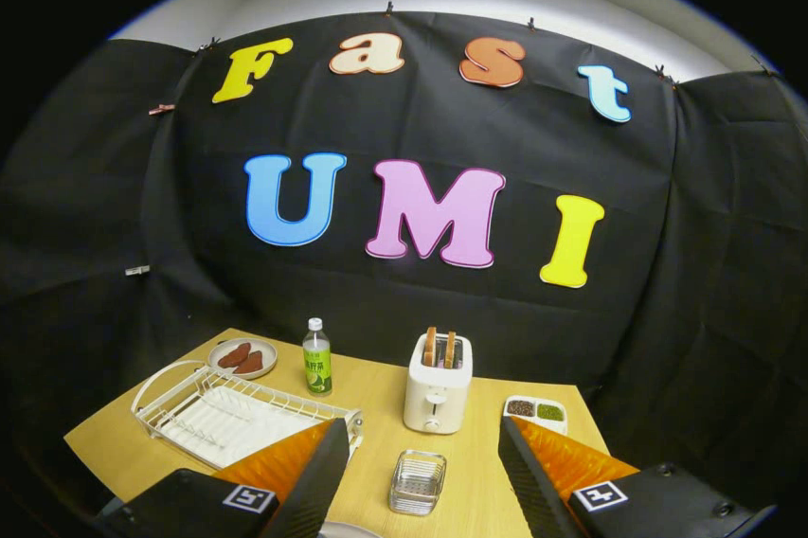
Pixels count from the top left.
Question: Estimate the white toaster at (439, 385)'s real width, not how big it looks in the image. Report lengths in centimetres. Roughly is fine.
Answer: Approx. 11 centimetres

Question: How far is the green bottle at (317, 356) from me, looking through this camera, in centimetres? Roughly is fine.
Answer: Approx. 60 centimetres

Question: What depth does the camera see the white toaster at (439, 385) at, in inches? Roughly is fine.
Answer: Approx. 20 inches

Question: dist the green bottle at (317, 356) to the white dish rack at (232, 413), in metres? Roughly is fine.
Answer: Approx. 0.24 metres

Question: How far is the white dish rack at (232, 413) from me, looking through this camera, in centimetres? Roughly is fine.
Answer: Approx. 51 centimetres

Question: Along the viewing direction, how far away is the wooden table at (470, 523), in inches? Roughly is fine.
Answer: Approx. 14 inches

